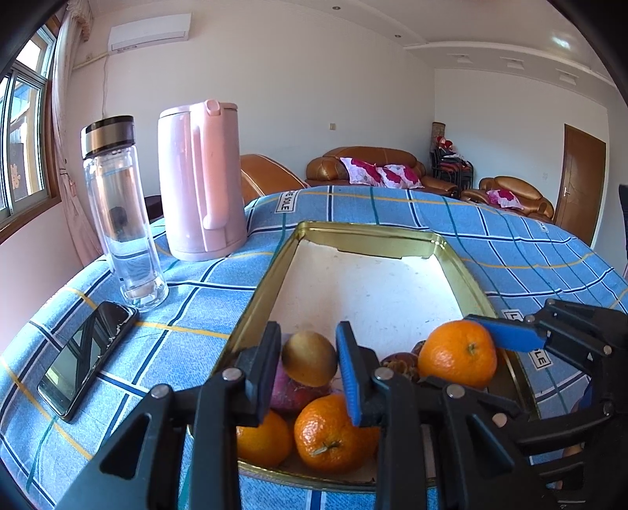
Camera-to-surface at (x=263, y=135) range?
~2.23 m
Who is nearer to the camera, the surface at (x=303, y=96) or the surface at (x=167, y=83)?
The surface at (x=167, y=83)
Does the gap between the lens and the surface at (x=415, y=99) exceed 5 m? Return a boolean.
False
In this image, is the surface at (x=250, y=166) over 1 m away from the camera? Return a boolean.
True
